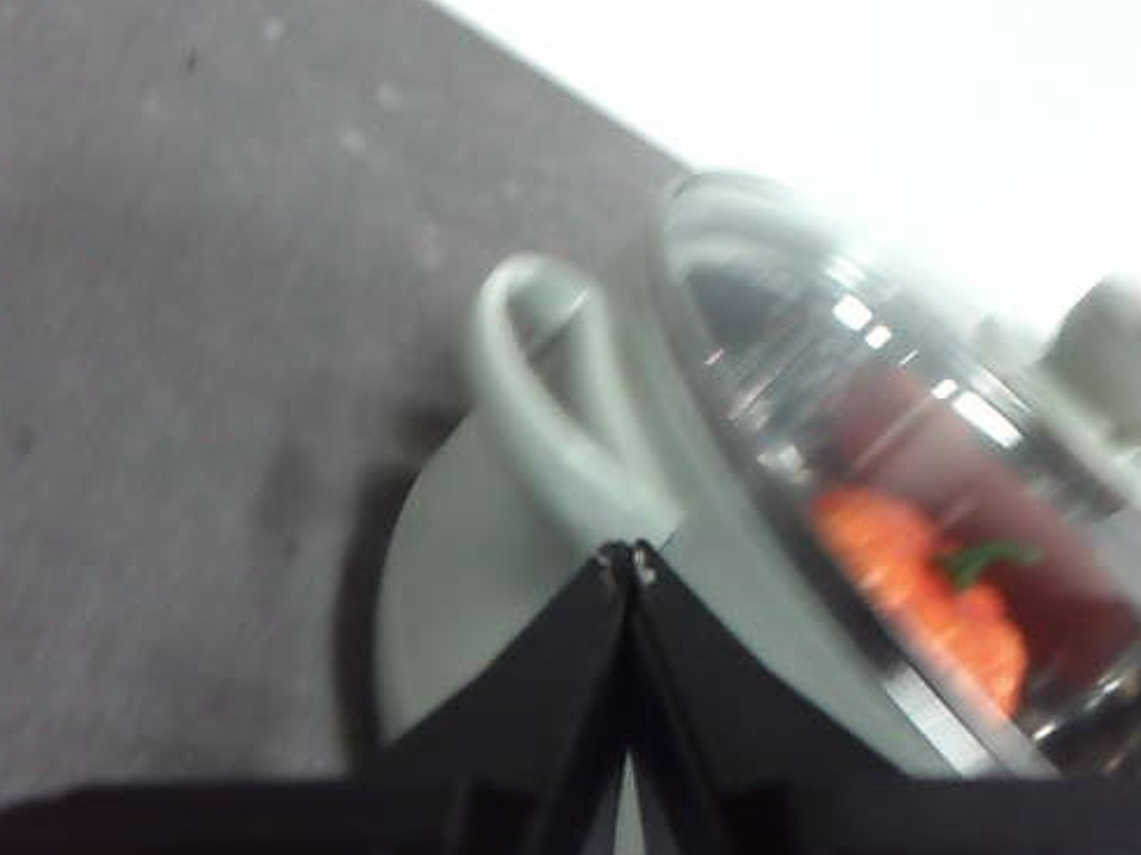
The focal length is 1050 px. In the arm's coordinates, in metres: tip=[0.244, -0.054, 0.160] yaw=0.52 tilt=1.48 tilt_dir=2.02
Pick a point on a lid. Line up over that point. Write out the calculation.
Lid: pixel (958, 457)
Where the gripper would land: below the picture
Error right in the picture ≈ 0.142 m
Error up in the picture ≈ 0.179 m
Picture right, in the arm's axes = (cos(yaw), sin(yaw)) = (cos(0.52), sin(0.52)) = (0.868, 0.497)
Picture up, in the arm's axes = (-sin(yaw), cos(yaw)) = (-0.497, 0.868)
Move = error right × picture right + error up × picture up = 0.142 × (0.868, 0.497) + 0.179 × (-0.497, 0.868) = (0.034, 0.226) m
Goal = tip + move = (0.244, -0.054) + (0.034, 0.226) = (0.278, 0.172) m
Distance to move = √(0.034² + 0.226²) = 0.229 m
Lined up before moving (within 0.02 m)? 0.229 ≥ 0.02, so no
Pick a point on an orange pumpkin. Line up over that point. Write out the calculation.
Orange pumpkin: pixel (923, 583)
Where the gripper would land: below the picture
Error right in the picture ≈ 0.135 m
Error up in the picture ≈ 0.137 m
Picture right, in the arm's axes = (cos(yaw), sin(yaw)) = (cos(0.52), sin(0.52)) = (0.868, 0.497)
Picture up, in the arm's axes = (-sin(yaw), cos(yaw)) = (-0.497, 0.868)
Move = error right × picture right + error up × picture up = 0.135 × (0.868, 0.497) + 0.137 × (-0.497, 0.868) = (0.049, 0.186) m
Goal = tip + move = (0.244, -0.054) + (0.049, 0.186) = (0.293, 0.132) m
Distance to move = √(0.049² + 0.186²) = 0.192 m
Lined up before moving (within 0.02 m)? 0.192 ≥ 0.02, so no
